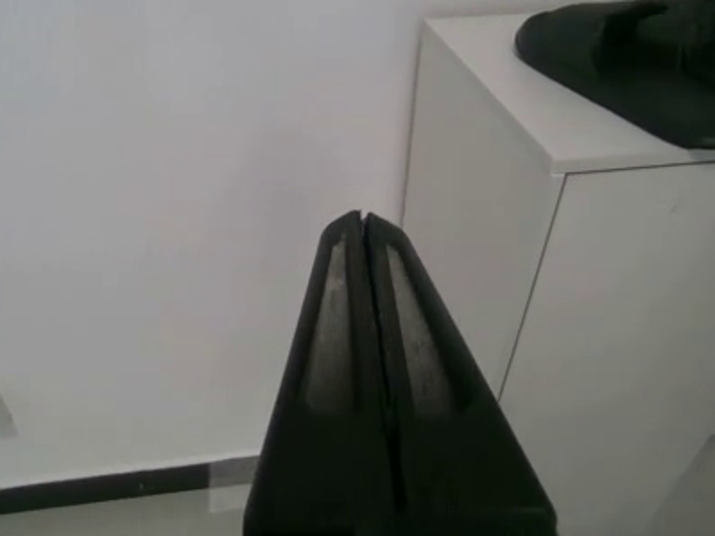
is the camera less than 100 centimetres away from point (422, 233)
yes
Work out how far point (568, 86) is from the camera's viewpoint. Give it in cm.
42.6
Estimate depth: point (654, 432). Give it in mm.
580
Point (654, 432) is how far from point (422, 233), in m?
0.295
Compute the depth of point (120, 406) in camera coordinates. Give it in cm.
80.4
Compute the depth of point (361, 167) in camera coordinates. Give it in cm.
63.6
